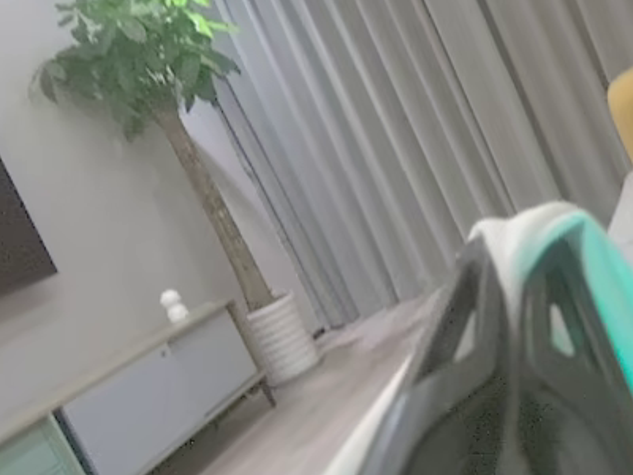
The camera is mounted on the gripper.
Operator: the camera and the spot at (352, 345) more than 3 m apart?
Robot: yes
Operator: Along the viewing direction, how far away is the spot at (143, 276) in m?
Robot: 3.53 m.
Operator: Distance from the spot at (309, 458) to the spot at (456, 16) in m?
Robot: My estimate is 2.26 m.
Operator: What's the camera depth reading for the spot at (132, 65) in m?
Robot: The spot at (132, 65) sits about 3.56 m away.
Operator: In this picture, how far from the camera is the spot at (135, 67) in m?
Robot: It's roughly 3.57 m from the lens.
Operator: does the spot at (64, 110) sit further than 7 m away from the lens
Robot: no
Operator: Pick the farther one: the spot at (456, 16) or the spot at (309, 458).
Robot: The spot at (456, 16) is the more distant one.
Operator: Report the point-to-point distance between the spot at (132, 65) and the spot at (143, 276). (Unit: m)
Robot: It's about 0.90 m.
